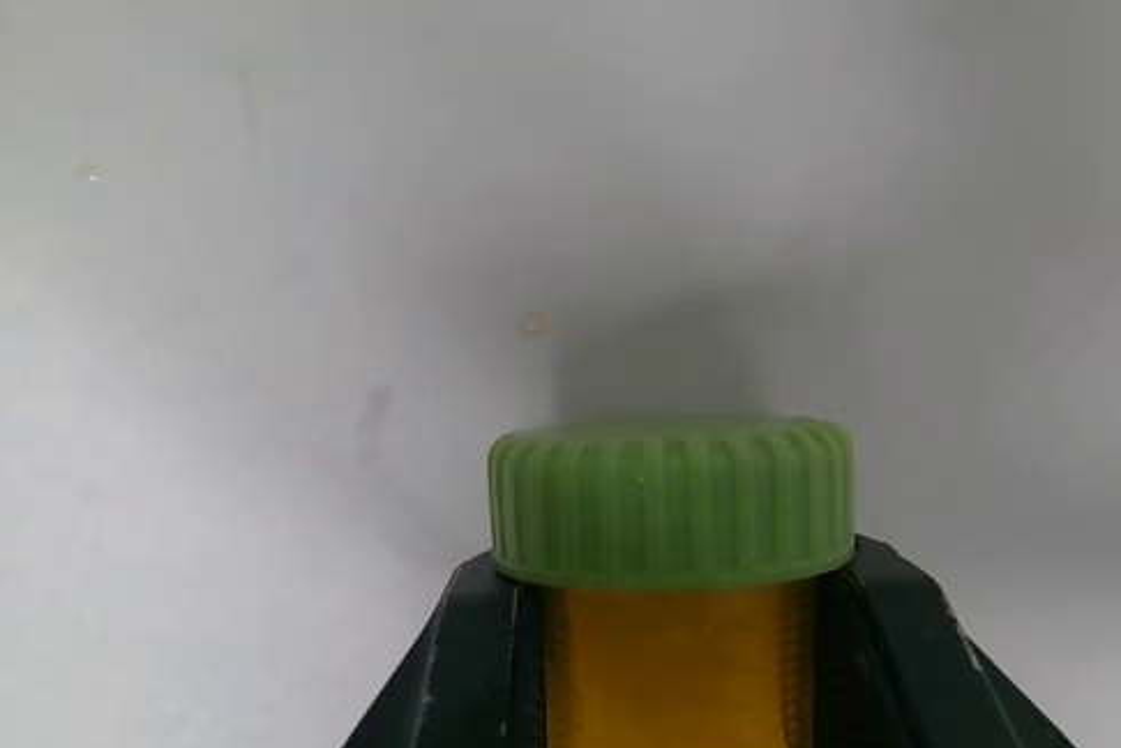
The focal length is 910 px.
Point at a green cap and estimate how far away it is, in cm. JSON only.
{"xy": [646, 502], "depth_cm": 7.2}
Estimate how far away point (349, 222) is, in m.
0.10
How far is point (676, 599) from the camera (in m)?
0.08
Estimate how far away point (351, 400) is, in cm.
10.0
